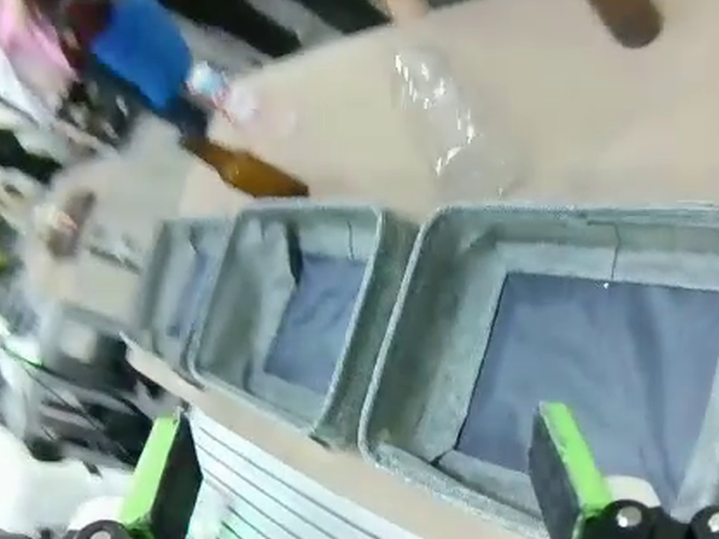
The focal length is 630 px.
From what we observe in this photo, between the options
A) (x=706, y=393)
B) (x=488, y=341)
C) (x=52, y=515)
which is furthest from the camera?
(x=52, y=515)

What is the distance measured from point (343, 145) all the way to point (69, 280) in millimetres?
1670

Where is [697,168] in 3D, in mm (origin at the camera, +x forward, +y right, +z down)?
(447, 270, -80)

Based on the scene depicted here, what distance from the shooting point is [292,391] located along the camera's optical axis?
70.5 centimetres

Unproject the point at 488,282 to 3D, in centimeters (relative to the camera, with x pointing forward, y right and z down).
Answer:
(55.1, 11.5, 1.2)

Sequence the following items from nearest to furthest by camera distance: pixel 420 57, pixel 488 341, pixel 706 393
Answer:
1. pixel 706 393
2. pixel 488 341
3. pixel 420 57

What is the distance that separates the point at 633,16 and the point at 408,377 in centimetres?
38.2

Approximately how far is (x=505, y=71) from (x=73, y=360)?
277.8 cm

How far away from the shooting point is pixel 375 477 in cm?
58.7

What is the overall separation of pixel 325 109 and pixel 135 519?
84.5 cm

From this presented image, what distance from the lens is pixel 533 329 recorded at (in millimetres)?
507

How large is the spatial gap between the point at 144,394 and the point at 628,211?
256.7 centimetres

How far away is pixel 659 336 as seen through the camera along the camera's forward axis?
0.42 metres

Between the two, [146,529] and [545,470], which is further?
[545,470]

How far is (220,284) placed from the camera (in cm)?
77.5

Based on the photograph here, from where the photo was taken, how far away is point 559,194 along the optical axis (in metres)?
0.54

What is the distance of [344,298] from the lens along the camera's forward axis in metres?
0.71

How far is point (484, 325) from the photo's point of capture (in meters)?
0.54

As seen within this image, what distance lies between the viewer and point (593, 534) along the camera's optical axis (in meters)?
0.10

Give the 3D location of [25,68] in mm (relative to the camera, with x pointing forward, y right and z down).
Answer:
(2536, -1560, -938)

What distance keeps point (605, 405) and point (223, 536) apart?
0.75 meters

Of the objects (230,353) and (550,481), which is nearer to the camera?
(550,481)
